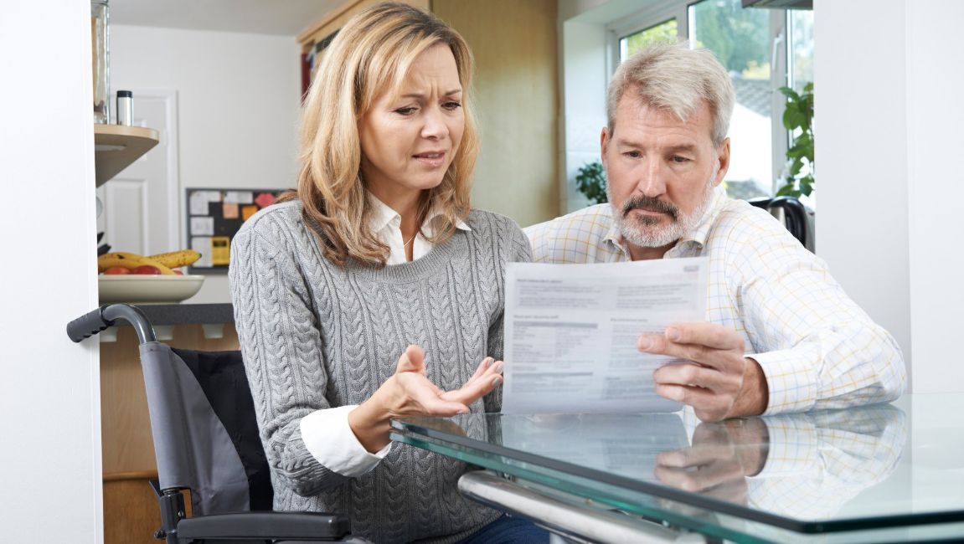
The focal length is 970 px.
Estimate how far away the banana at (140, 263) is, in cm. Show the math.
Opposite edges: (97, 270), (174, 270)
Real size ≈ 17.7 cm
Size in pixels = 174 - 97 = 77 px
Distance from the camera = focal length * real size / size in pixels = 970 * 17.7 / 77 = 223.0 cm
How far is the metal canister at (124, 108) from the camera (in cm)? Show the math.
Opposite edges: (124, 90), (124, 126)
Real size ≈ 8.0 cm
Size in pixels = 126 - 90 = 36 px
Distance from the camera = focal length * real size / size in pixels = 970 * 8.0 / 36 = 215.6 cm
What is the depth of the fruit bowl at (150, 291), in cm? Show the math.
Opposite edges: (98, 288), (200, 288)
Real size ≈ 22.8 cm
Size in pixels = 200 - 98 = 102 px
Distance from the camera = focal length * real size / size in pixels = 970 * 22.8 / 102 = 216.8 cm
